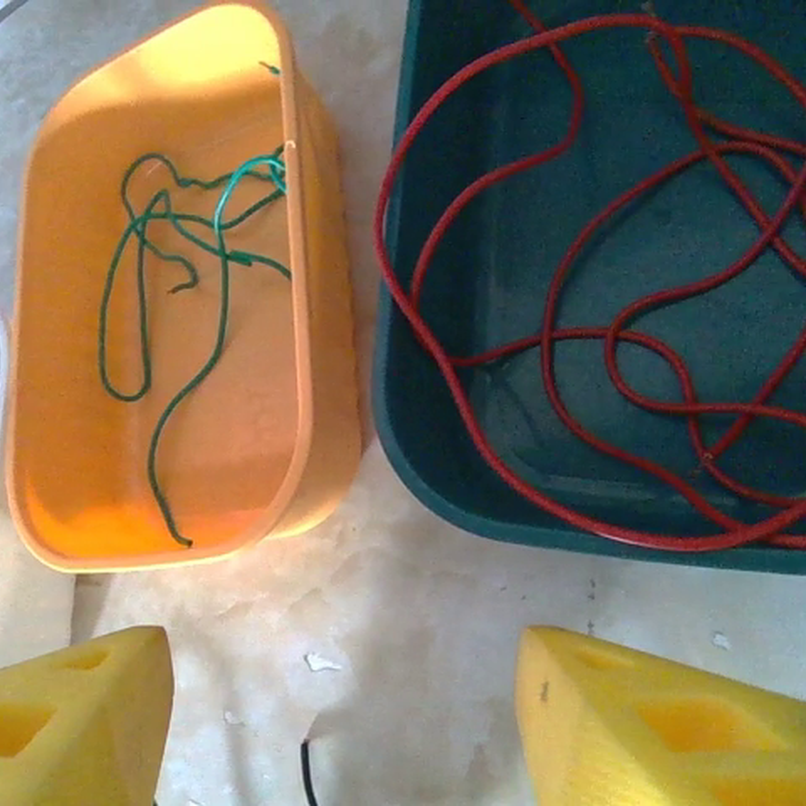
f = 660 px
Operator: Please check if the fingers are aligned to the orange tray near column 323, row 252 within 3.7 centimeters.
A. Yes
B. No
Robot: A
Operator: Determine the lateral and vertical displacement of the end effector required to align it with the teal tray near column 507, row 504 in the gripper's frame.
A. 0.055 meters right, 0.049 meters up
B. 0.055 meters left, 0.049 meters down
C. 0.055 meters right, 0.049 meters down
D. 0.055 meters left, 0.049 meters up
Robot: C
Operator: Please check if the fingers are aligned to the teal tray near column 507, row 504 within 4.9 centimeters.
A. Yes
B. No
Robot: B
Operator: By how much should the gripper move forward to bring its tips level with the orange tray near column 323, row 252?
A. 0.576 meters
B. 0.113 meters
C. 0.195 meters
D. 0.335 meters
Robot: C
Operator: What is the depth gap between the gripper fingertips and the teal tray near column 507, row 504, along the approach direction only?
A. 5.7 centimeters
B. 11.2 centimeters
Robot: B
